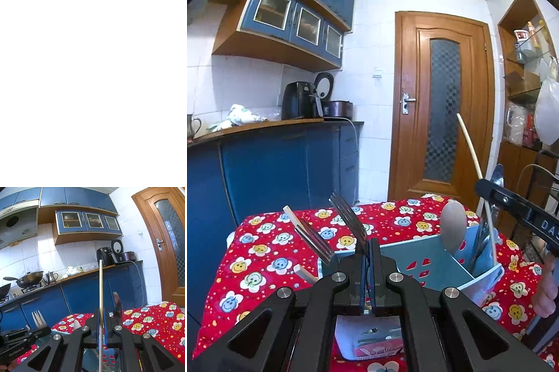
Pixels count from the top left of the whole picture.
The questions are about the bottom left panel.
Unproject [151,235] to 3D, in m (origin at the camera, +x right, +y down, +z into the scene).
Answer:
(0.828, -0.666, 1.006)

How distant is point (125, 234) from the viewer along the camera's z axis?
140.0cm

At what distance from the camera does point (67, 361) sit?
1.51 inches

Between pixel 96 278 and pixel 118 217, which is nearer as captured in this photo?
pixel 96 278

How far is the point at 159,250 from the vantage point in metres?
0.981

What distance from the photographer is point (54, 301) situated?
2.183ft

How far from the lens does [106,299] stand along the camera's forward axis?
91.7 centimetres

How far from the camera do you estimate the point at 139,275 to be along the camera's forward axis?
49.17 inches

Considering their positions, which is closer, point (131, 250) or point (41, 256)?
point (41, 256)

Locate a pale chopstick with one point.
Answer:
(101, 288)

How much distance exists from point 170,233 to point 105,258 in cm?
100.6

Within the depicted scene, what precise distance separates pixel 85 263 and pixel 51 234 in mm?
694

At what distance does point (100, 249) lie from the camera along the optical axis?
1201 millimetres

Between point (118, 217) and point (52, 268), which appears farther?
point (118, 217)

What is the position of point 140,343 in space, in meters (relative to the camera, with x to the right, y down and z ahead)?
(0.039, 0.052, 0.054)

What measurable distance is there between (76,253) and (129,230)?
3.138 ft

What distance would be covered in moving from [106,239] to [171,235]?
1110 mm

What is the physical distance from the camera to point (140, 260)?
126.2cm
